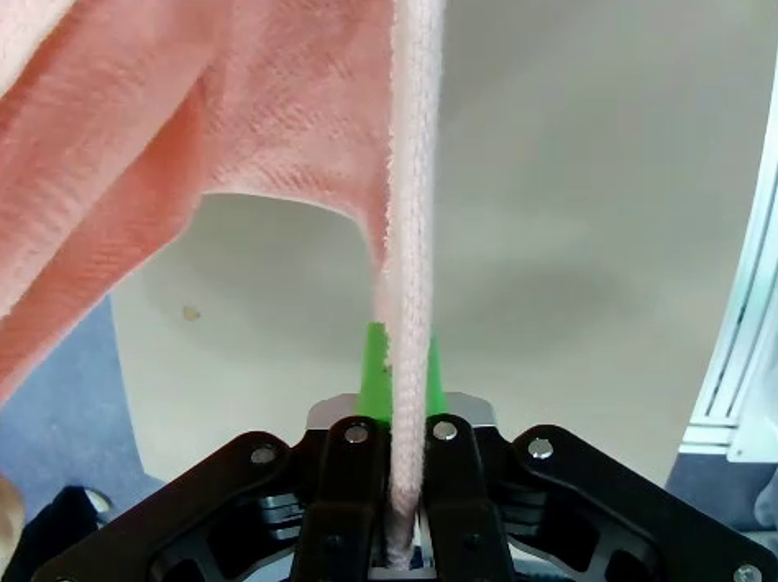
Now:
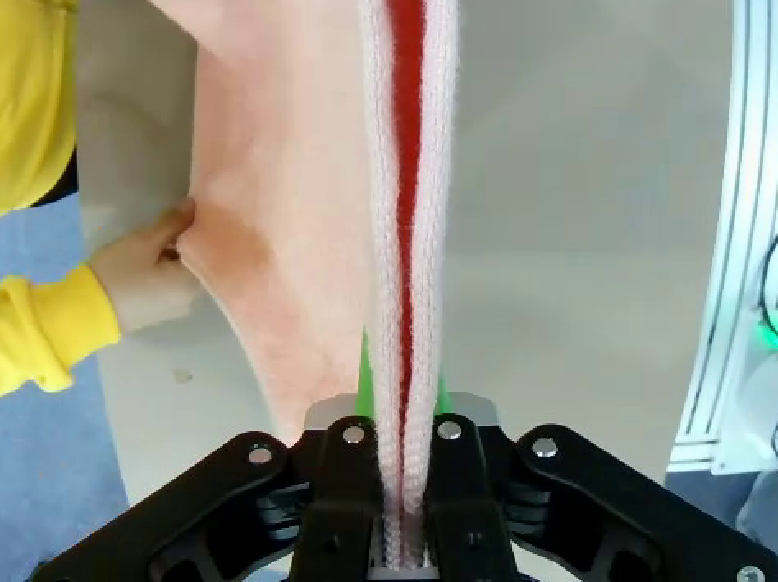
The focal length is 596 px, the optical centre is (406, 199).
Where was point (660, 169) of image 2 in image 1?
[695, 134]
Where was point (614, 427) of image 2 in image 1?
[625, 403]
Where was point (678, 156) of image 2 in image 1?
[715, 122]
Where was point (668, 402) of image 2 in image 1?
[685, 383]
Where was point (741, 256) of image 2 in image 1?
out of view
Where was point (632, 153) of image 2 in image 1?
[665, 114]
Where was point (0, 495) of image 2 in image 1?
[30, 420]
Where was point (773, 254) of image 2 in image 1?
out of view
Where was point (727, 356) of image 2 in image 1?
[756, 339]
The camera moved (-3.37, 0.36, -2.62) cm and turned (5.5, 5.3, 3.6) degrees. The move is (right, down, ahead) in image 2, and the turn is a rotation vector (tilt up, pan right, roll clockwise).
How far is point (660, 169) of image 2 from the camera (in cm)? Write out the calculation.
Match in image 1: (695, 134)
Lens distortion: too large to triangulate
Depth ≈ 48.1 cm
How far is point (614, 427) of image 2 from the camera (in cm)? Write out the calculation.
Match in image 1: (625, 403)
Lens distortion: too large to triangulate
Depth ≈ 53.1 cm
